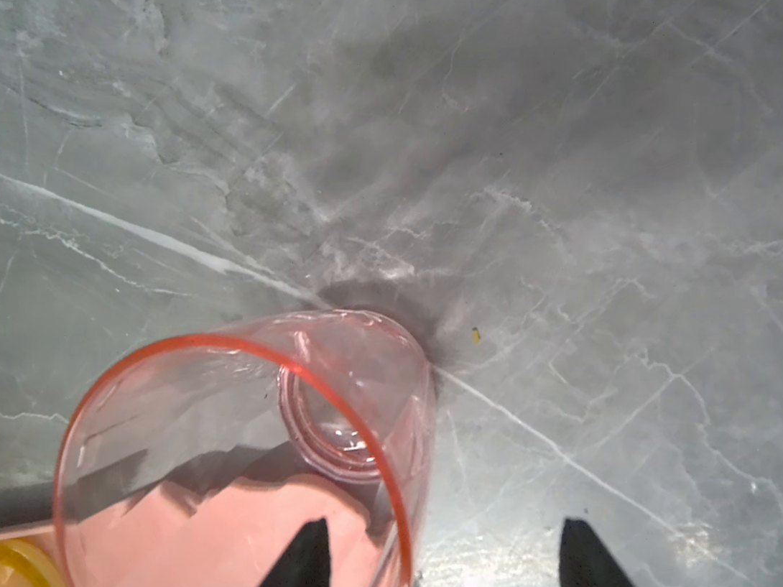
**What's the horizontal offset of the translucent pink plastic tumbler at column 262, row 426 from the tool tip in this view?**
Left 6.9 cm.

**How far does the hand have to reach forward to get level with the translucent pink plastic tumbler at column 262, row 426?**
About 8.6 cm.

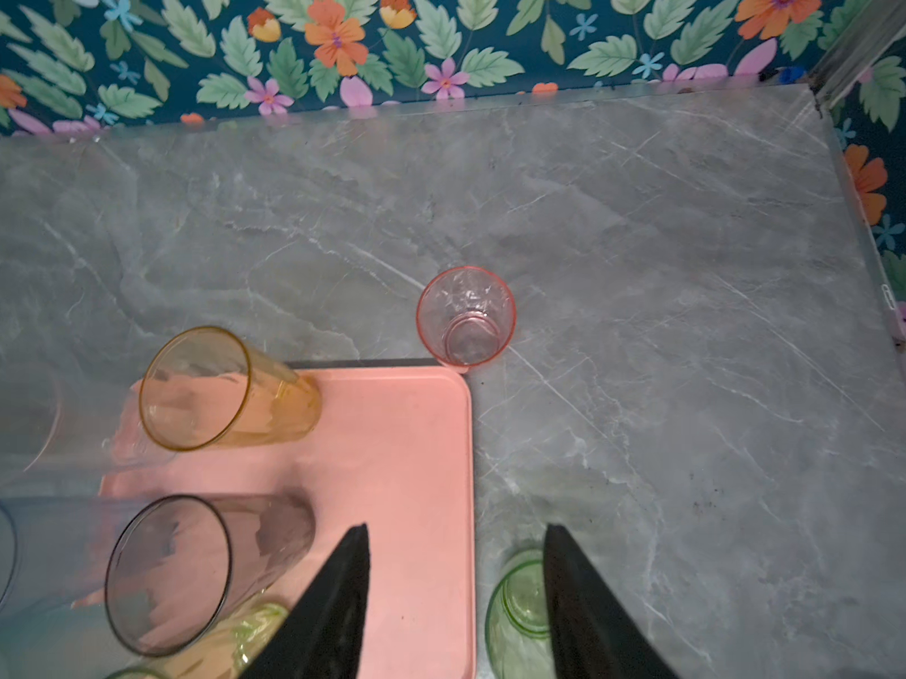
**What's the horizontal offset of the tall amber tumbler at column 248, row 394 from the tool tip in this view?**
Left 13.7 cm.

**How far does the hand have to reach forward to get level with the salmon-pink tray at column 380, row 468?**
About 21.8 cm.

